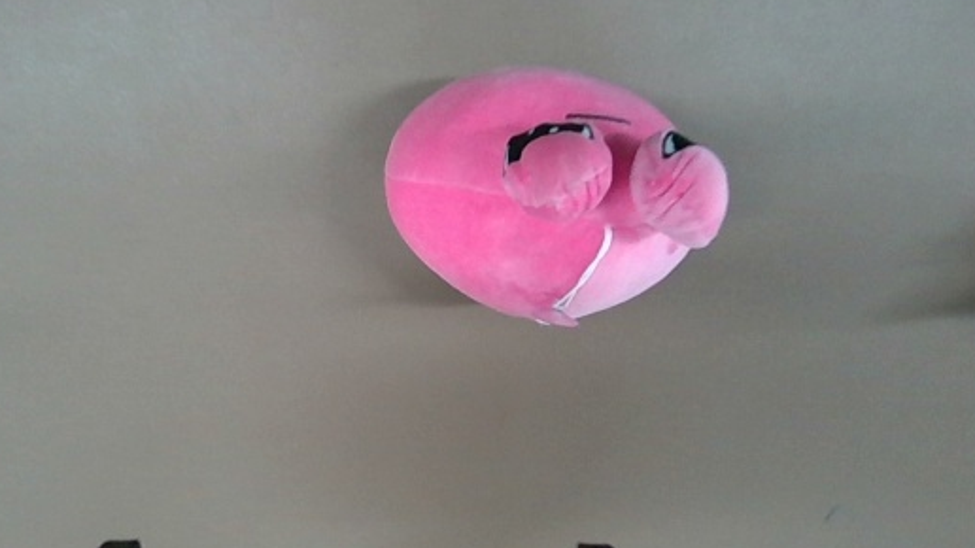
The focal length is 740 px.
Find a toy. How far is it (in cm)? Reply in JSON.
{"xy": [550, 212], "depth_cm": 33.8}
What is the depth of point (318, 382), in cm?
55.5
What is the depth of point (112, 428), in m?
0.558
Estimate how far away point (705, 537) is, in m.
0.616
